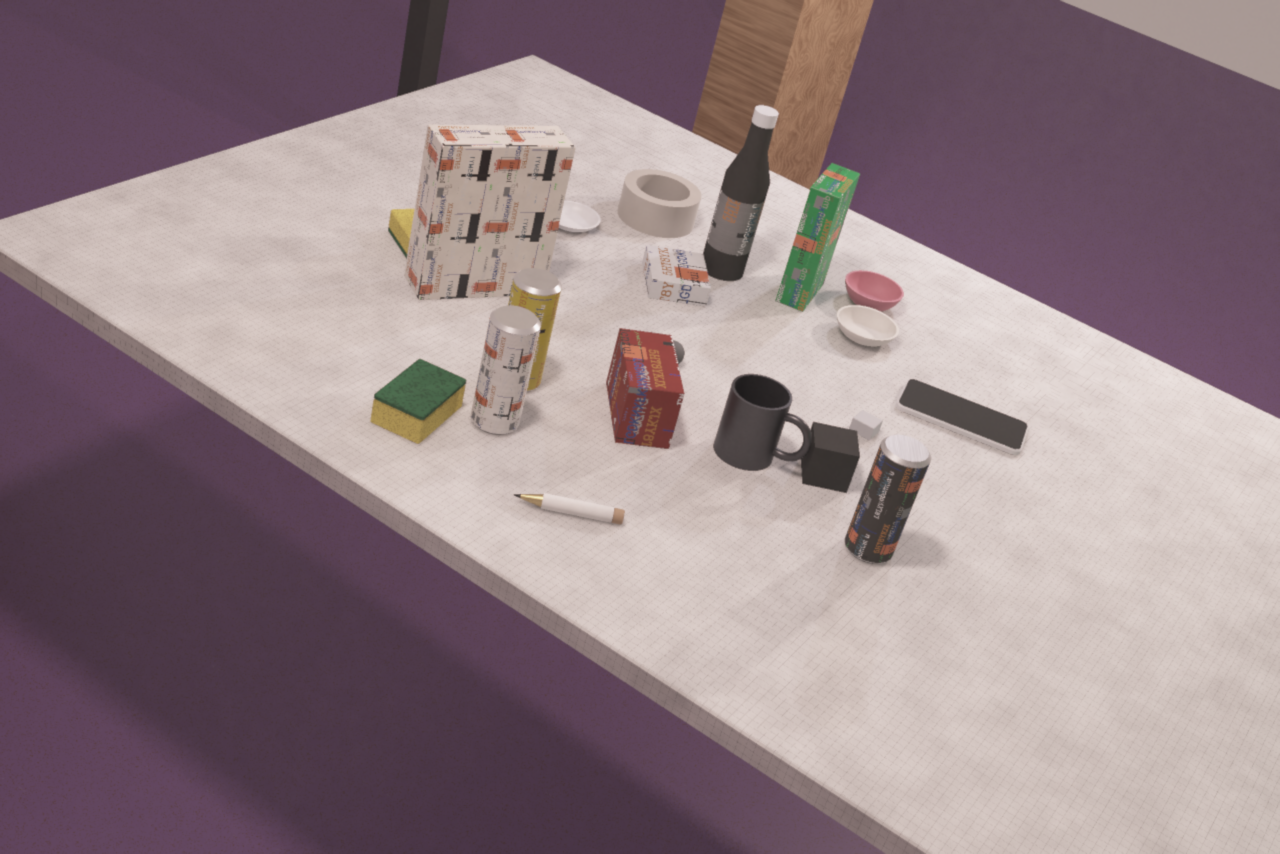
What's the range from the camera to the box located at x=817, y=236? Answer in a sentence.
It's roughly 6ft from the lens.
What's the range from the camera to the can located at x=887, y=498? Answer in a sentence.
It's roughly 5ft from the lens.
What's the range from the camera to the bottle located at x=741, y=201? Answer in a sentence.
It's roughly 7ft from the lens.
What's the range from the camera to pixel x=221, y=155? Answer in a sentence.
It's roughly 7ft from the lens.
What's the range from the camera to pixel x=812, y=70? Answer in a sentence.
It's roughly 10ft from the lens.
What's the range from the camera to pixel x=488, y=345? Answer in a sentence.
It's roughly 5ft from the lens.
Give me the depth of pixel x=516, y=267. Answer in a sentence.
It's 6ft away.
